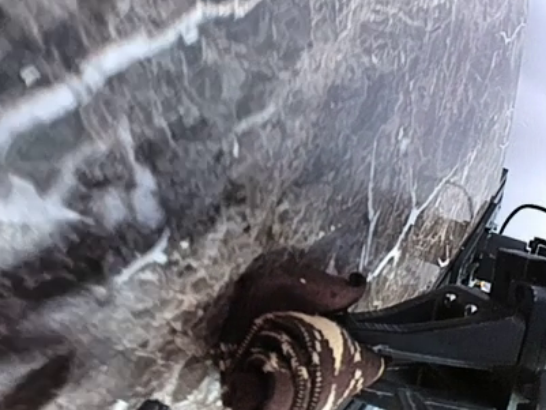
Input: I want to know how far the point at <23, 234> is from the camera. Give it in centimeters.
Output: The camera is 8 cm from the point at <23, 234>.
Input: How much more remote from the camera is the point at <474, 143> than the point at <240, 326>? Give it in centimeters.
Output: My estimate is 24 cm.
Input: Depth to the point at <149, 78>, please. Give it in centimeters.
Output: It's 9 cm away.
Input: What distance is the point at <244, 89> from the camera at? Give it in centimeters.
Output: I'd estimate 12 cm.
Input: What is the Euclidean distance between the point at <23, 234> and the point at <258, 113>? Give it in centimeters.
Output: About 7 cm, straight-line.
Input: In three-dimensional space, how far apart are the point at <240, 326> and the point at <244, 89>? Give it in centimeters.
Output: Approximately 8 cm.
